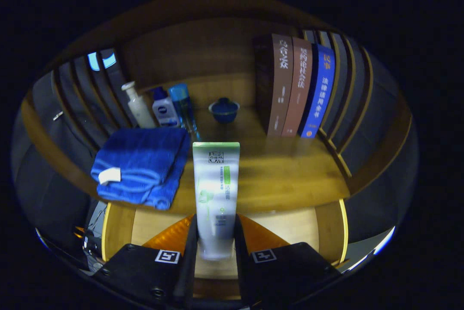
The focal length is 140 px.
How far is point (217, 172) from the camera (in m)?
0.106
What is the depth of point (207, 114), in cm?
35.5
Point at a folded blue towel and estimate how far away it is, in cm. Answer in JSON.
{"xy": [140, 165], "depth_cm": 18.2}
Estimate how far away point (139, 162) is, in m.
0.185
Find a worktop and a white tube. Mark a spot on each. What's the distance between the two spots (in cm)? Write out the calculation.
Worktop: pixel (282, 176), depth ≈ 20.9 cm
White tube: pixel (215, 189), depth ≈ 10.9 cm
Gap across the image ≈ 10.8 cm
Depth gap = 20.9 − 10.9 = 10.0 cm
Distance = √(gap across the image² + depth gap²) = √(10.8² + 10.0²) = 14.7 cm
